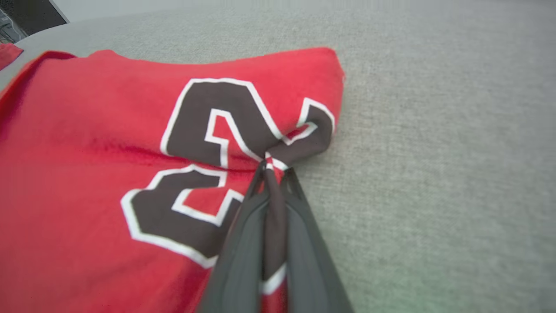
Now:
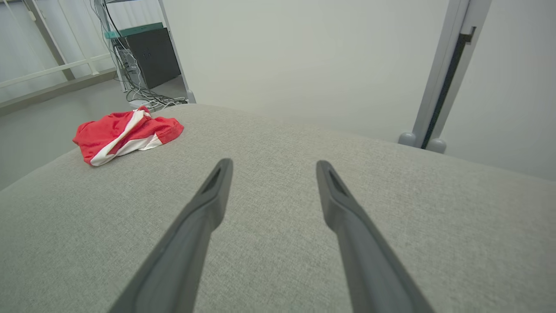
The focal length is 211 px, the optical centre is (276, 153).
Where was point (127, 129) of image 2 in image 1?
out of view
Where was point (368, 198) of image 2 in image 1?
[230, 51]
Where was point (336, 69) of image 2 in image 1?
out of view
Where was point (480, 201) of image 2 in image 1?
[374, 22]
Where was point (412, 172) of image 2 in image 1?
[297, 15]
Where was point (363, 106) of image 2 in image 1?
out of view
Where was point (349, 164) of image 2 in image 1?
[218, 25]
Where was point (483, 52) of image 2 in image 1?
out of view
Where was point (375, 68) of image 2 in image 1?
out of view
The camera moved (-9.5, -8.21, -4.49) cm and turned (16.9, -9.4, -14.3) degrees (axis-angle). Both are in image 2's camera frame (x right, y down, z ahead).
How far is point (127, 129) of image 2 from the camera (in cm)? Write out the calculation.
Match in image 1: out of view, so can't triangulate
Depth: about 35.9 cm
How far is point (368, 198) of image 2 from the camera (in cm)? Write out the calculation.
Match in image 1: (230, 51)
Lens distortion: small
Corrected for the turn = (230, 51) rotated by (-16.9, 9.4, 14.3) degrees = (284, 117)
Parallax in x = 284 - 368 = -84 px
Pixels from centre = 284 - 276 = 8 px
Depth = (focal length * move right - pixels from centre * move ahead) / parallax = (211 * (-9.5) - 8 * (-4.49)) / (-84) = (-2004.5 - (-35.92)) / (-84) = -1968.58 / (-84) = 23.4 cm
